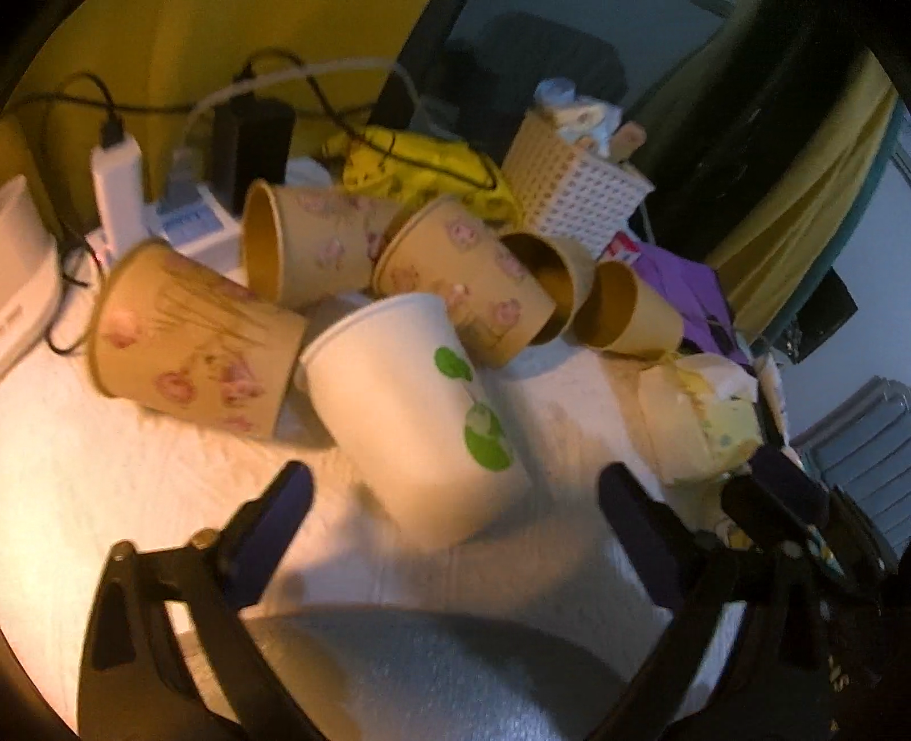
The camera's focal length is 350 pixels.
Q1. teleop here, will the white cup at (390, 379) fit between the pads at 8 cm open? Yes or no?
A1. Yes

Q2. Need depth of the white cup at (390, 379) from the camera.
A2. About 11.5 cm

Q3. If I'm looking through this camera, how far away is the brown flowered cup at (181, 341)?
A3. About 8.7 cm

